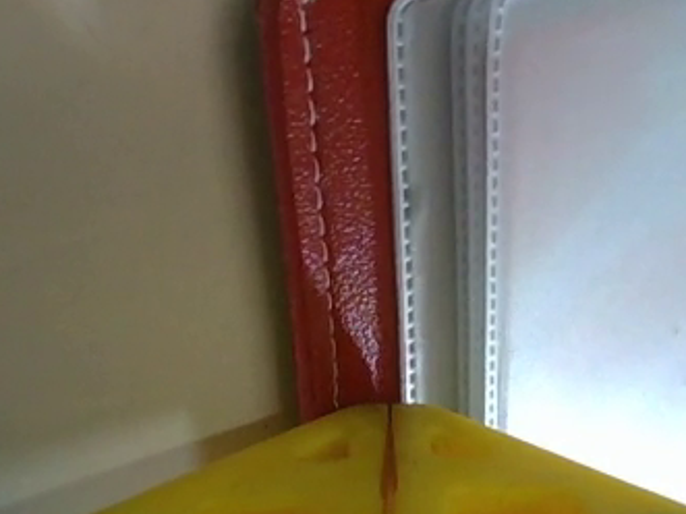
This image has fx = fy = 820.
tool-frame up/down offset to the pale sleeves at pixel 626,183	up 1.0 inches
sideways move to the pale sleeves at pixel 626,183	right 1.1 inches
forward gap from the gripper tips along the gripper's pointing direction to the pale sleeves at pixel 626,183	0.6 inches
